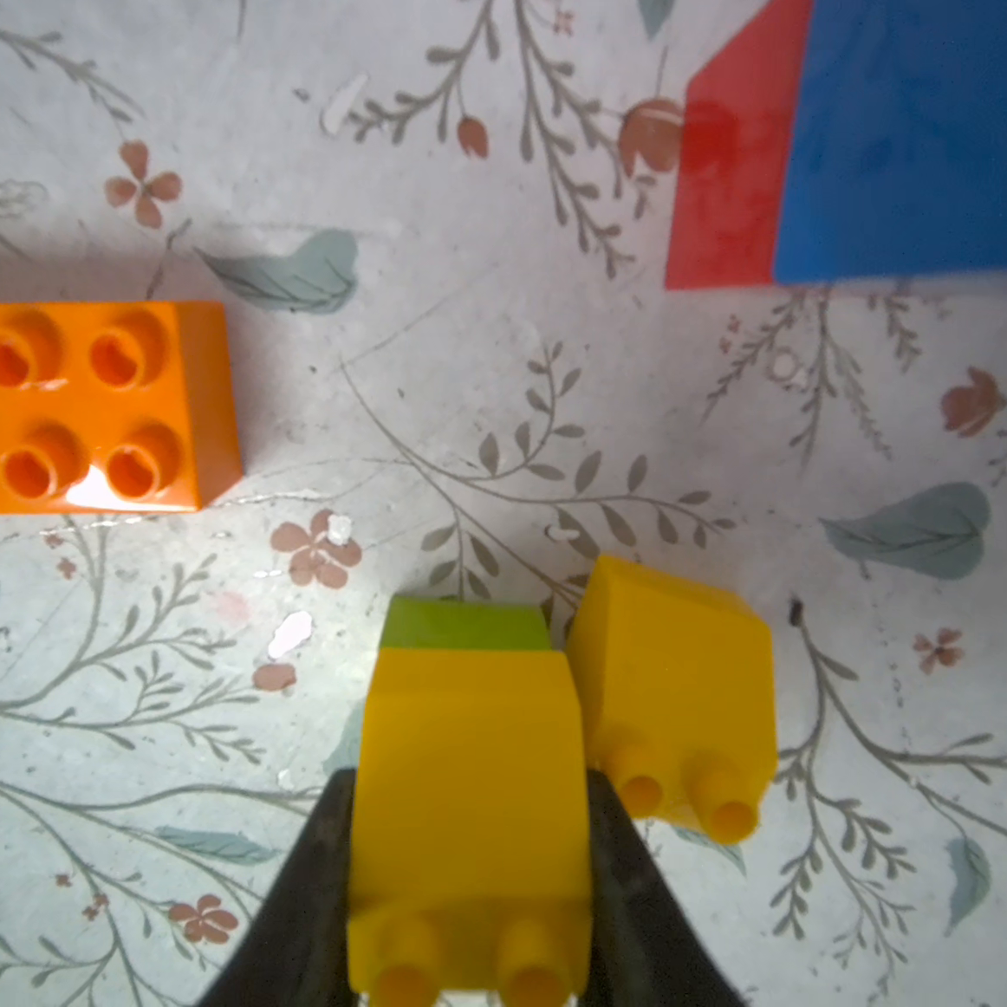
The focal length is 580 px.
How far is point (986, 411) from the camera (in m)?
0.112
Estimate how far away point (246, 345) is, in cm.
10.8
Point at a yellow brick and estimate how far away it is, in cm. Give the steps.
Position in the image: (472, 828)
Edge pixels: (353, 827), (587, 827)
Size in pixels = 587 - 353 = 234 px
Actual size ~ 3.1 cm
Distance from the camera = focal length * actual size / size in pixels = 580 * 3.1 / 234 = 7.7 cm
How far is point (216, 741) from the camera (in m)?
0.129
